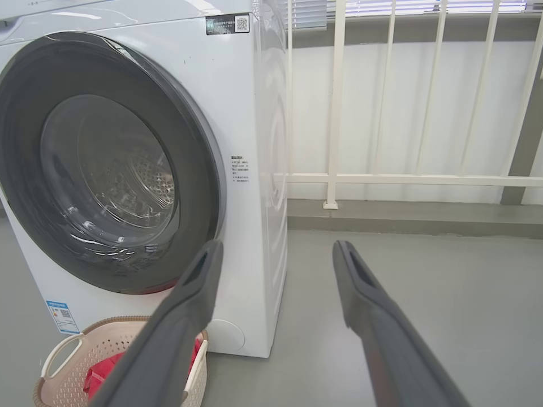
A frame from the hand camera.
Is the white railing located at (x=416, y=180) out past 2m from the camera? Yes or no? no
